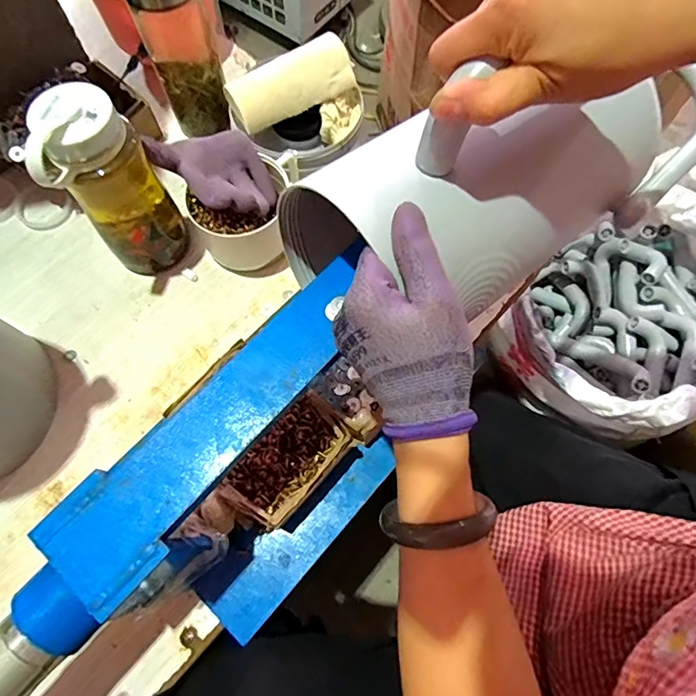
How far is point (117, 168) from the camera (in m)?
0.42
